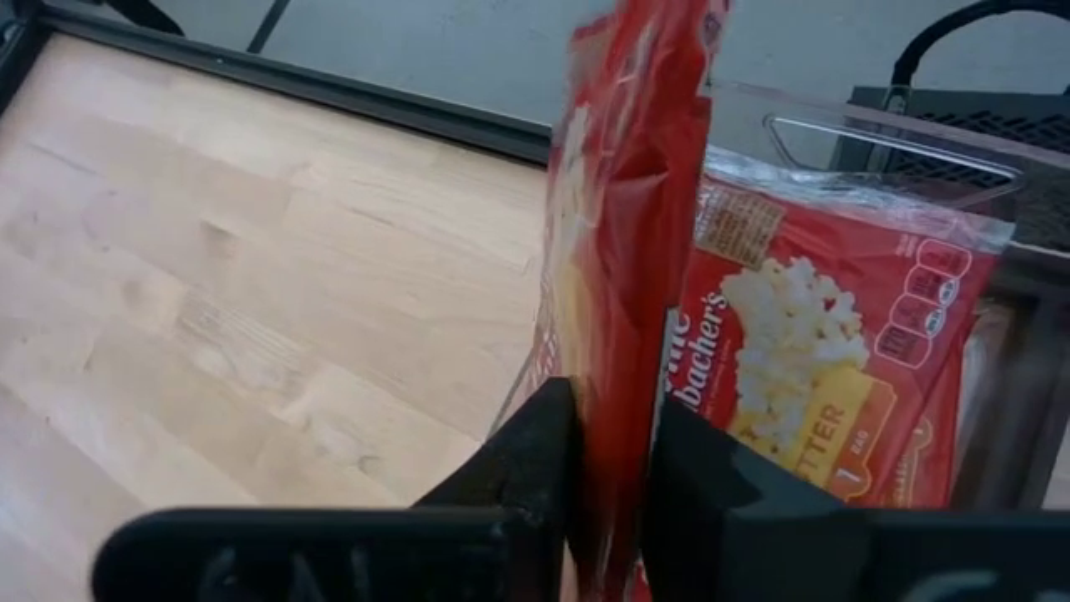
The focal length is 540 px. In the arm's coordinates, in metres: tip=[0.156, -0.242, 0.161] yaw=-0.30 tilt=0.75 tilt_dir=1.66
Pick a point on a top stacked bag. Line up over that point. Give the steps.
Top stacked bag: at (799, 362)
Spot straight below the gripper: (589, 395)
Gap right in the picture ≈ 0.046 m
Gap up in the picture ≈ 0.014 m
Picture right, in the arm's axes = (cos(yaw), sin(yaw)) = (cos(-0.30), sin(-0.30)) = (0.955, -0.296)
Picture up, in the arm's axes = (-sin(yaw), cos(yaw)) = (0.296, 0.955)
Move = gap right × picture right + gap up × picture up = 0.046 × (0.955, -0.296) + 0.014 × (0.296, 0.955) = (0.048, 0.000) m
Goal = tip + move = (0.156, -0.242) + (0.048, 0.000) = (0.204, -0.242) m
Length of the move = √(0.048² + 0.000²) = 0.048 m
Lined up before moving (within 0.02 m)? 0.048 ≥ 0.02, so no
